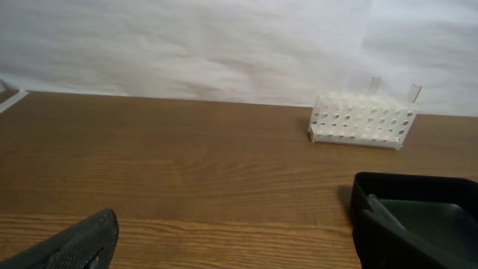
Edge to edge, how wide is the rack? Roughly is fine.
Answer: 10 centimeters
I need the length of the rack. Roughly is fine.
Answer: 19 centimeters
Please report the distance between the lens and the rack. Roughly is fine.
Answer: 46 centimeters
